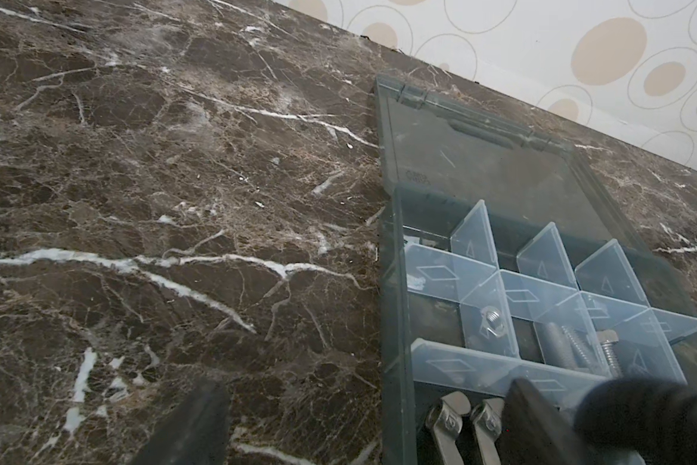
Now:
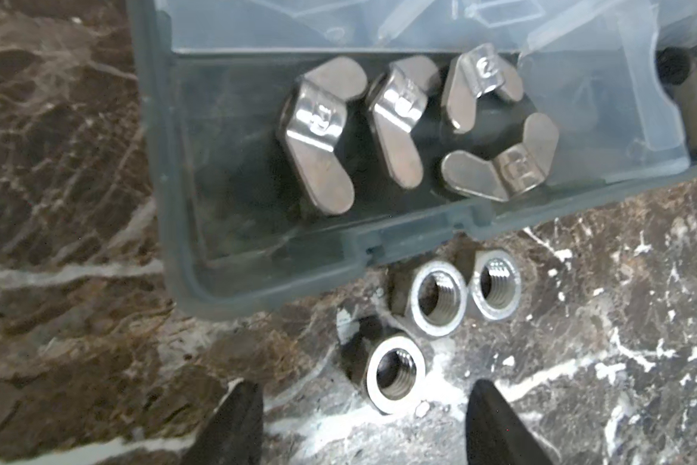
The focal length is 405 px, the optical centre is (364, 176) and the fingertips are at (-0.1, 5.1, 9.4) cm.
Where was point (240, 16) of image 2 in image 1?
[425, 369]
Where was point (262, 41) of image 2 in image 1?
[431, 379]
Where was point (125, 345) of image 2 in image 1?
out of view
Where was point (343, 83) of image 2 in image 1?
[460, 406]
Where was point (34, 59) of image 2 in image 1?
[336, 368]
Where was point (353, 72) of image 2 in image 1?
[464, 401]
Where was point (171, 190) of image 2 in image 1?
[409, 437]
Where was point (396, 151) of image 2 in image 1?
[486, 451]
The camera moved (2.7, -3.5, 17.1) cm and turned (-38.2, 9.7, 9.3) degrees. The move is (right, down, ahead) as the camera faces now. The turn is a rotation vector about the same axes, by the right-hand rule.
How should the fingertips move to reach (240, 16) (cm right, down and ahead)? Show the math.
Match in image 1: (425, 369)
Lens distortion: small
Corrected for the turn = (425, 369) rotated by (38.2, -9.7, -9.3) degrees = (358, 79)
Shift in x = 358 - 240 = 118 px
Pixels from centre = 358 - 364 = -6 px
Depth = (focal length * move right - pixels from centre * move ahead) / shift = (405 * 2.7 - (-6) * 17.1) / 118 = (1093.5 - (-102.6)) / 118 = 1196.1 / 118 = 10.1 cm
Right of the camera ≈ -3.1 cm
Down from the camera ≈ -3.7 cm
From the fingertips = (right, down, depth) - fingertips = (-3.1, -3.7, 10.1) - (-0.1, 5.1, 9.4) = (-3.0, -8.8, 0.7) cm
Between the fingers? no
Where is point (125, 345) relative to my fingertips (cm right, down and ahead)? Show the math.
Match in image 1: out of view, so can't triangulate
Depth by eye ≈ 10.7 cm
Right of the camera ≈ -6.3 cm
Down from the camera ≈ 4.2 cm
From the fingertips = (right, down, depth) - fingertips = (-6.3, 4.2, 10.7) - (-0.1, 5.1, 9.4) = (-6.2, -0.9, 1.3) cm
Between the fingers? no
